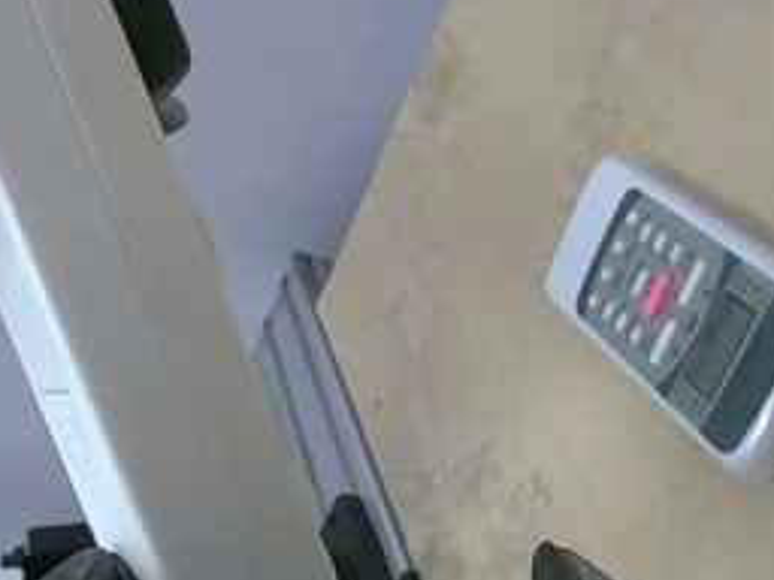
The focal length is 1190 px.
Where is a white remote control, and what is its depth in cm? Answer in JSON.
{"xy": [730, 333], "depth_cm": 32.0}
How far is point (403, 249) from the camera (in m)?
0.576
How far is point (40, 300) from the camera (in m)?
0.123
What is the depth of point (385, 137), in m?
0.663
